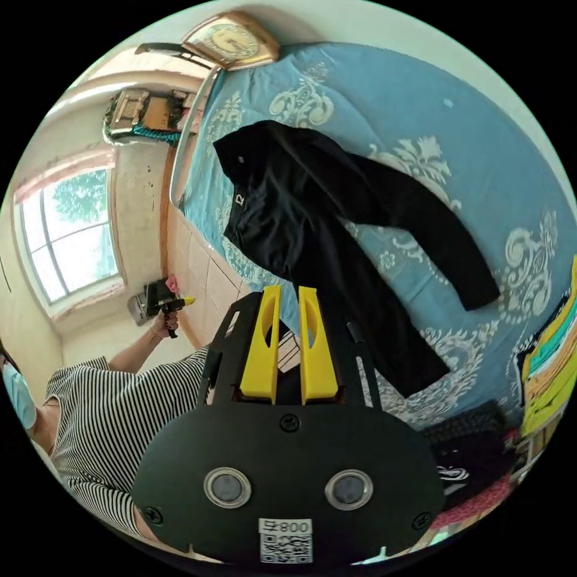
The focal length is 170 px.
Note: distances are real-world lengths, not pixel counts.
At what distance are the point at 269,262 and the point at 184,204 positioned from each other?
34.93 inches

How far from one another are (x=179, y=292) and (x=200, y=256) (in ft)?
6.554

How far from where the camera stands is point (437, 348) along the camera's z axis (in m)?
0.381

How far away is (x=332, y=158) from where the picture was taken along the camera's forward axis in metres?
0.369

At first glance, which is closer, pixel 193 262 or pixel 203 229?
pixel 203 229

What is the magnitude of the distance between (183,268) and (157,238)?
1199 millimetres

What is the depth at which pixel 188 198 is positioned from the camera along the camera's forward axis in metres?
0.906

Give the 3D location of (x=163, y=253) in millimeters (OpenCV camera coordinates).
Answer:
(-3348, -1053, 3612)

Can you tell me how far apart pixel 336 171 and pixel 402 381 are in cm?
70.7

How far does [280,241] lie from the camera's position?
587 millimetres

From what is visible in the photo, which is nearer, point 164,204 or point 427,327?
point 427,327

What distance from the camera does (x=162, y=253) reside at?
3.595 metres

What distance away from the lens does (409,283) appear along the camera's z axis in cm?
39.8

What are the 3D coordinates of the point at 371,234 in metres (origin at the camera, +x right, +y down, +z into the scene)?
(0.225, -0.164, 0.423)

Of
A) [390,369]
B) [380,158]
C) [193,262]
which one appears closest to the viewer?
[380,158]

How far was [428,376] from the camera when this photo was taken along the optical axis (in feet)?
1.354

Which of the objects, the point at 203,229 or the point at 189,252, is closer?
the point at 203,229

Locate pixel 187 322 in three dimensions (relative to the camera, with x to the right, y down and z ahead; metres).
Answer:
(-2.911, 0.813, 4.187)

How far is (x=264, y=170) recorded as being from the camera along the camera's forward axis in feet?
1.705

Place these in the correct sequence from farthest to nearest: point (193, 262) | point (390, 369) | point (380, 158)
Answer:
point (193, 262), point (390, 369), point (380, 158)

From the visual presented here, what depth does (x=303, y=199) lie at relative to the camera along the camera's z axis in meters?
0.471

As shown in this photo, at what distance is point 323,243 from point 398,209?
9.50 inches

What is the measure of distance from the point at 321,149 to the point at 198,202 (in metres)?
0.819
